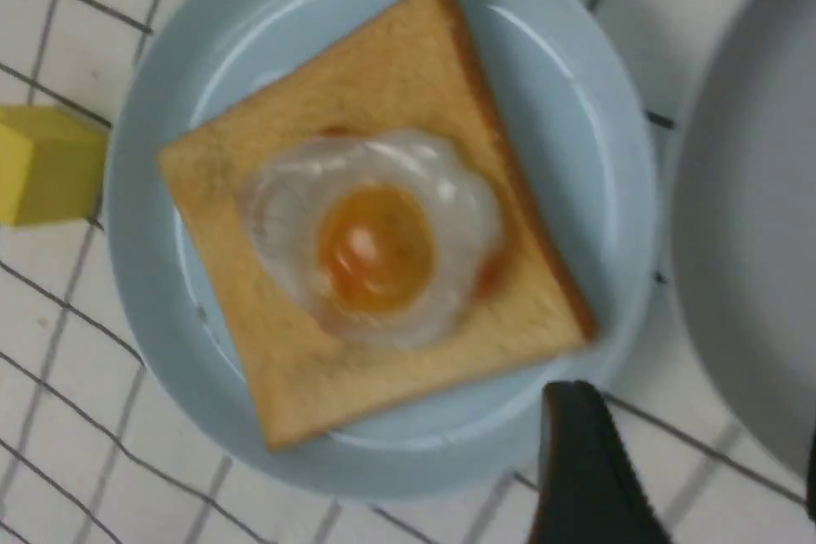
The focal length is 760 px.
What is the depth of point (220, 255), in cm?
25.6
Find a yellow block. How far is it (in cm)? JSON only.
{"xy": [29, 161], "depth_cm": 25.9}
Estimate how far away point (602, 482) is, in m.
0.09
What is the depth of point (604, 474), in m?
0.09
